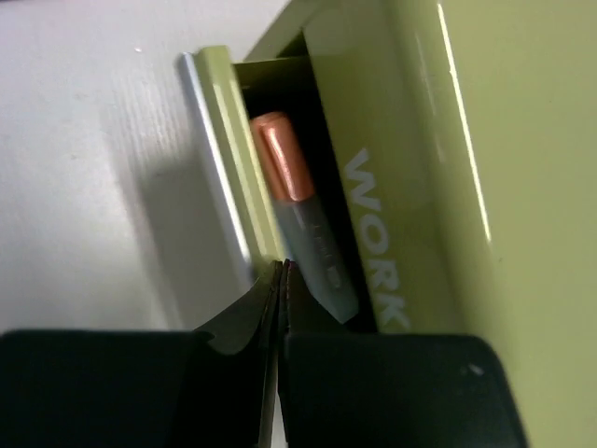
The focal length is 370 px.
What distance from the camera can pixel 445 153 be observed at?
11.5 cm

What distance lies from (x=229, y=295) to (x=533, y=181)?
222mm

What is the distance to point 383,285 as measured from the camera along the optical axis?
15.8 cm

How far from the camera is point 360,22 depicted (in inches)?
4.92

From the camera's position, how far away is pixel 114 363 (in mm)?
32

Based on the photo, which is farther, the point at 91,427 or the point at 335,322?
the point at 335,322

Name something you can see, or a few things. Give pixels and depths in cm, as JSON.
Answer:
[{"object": "grey marker", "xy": [304, 224], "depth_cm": 18.8}]

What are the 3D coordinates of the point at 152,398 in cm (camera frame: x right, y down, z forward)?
(-1.2, 1.4, 3.0)

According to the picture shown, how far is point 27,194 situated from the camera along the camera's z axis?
0.751ft

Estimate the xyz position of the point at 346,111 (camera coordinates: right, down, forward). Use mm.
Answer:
(19, -47, 146)

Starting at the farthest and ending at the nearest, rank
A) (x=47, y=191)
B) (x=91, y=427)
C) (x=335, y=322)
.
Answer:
1. (x=47, y=191)
2. (x=335, y=322)
3. (x=91, y=427)

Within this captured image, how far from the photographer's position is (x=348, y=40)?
0.13 metres

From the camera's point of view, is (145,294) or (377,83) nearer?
(377,83)

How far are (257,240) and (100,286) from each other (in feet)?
0.52

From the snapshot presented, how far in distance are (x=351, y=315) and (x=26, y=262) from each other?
20.4 centimetres

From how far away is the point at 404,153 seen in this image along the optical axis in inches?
4.94

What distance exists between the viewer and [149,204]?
10.32 inches

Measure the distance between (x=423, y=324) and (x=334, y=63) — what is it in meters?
0.11
